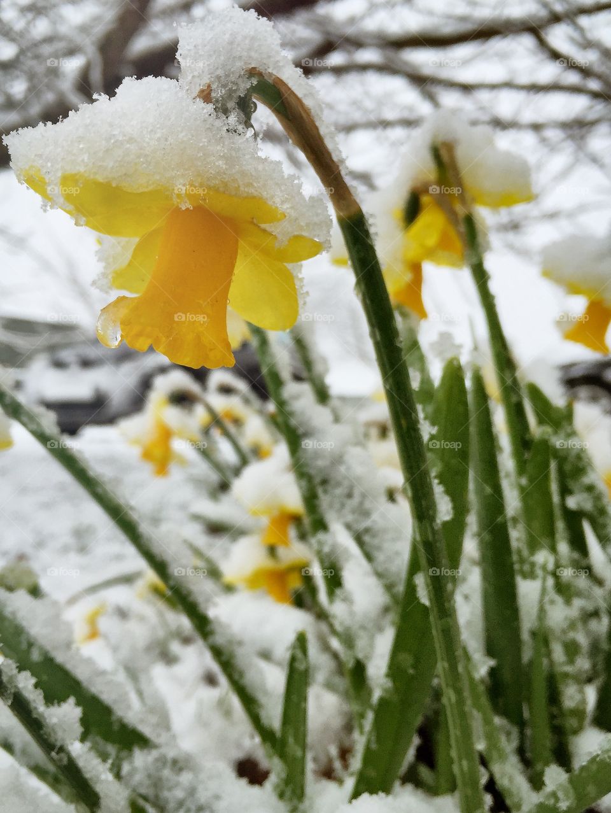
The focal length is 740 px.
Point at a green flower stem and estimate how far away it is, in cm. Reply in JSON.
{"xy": [295, 449], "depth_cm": 30.1}
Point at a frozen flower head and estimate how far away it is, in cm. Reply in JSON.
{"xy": [437, 202], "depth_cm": 30.4}
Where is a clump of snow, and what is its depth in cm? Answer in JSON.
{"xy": [235, 58], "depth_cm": 17.2}
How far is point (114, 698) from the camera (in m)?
0.234
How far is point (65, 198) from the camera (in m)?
0.174
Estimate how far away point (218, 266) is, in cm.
18.7
